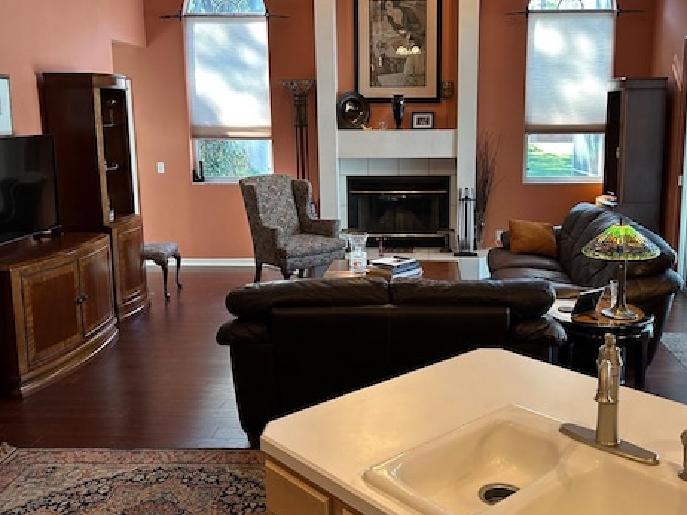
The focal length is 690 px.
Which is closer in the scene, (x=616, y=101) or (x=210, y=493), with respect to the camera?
(x=210, y=493)

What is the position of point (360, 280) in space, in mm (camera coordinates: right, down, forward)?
(83, 108, 3285)

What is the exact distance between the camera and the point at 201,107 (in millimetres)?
7607

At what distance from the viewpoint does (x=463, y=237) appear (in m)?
7.20

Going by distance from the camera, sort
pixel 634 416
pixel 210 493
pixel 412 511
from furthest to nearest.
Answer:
pixel 210 493 → pixel 634 416 → pixel 412 511

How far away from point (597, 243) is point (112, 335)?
11.8ft

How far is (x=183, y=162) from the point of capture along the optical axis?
7.64 m

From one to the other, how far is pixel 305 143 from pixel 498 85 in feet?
7.07

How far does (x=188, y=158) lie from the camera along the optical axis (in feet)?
25.0

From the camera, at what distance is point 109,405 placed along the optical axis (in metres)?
4.17

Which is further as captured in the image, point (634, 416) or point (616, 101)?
point (616, 101)

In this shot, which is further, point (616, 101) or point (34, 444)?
point (616, 101)

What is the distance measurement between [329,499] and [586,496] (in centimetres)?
55

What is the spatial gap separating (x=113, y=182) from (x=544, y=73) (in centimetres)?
442

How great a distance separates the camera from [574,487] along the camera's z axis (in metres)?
1.46

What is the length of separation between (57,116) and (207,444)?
10.1 feet

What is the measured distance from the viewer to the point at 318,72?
710cm

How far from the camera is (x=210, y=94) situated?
7.58 m

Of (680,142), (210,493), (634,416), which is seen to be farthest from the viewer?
(680,142)

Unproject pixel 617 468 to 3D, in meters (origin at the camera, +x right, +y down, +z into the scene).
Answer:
(0.59, 0.45, 1.48)

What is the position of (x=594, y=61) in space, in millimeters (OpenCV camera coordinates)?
(2634, -2057, 7069)

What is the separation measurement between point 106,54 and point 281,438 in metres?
5.80

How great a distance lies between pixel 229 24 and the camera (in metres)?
7.40
